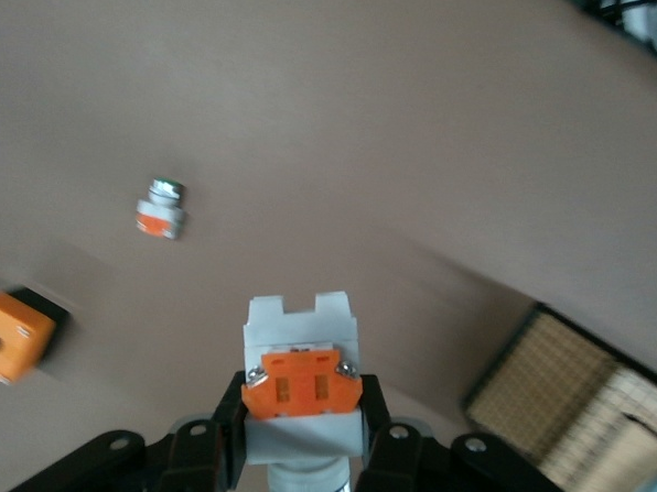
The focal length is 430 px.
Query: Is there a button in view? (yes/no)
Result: Yes.
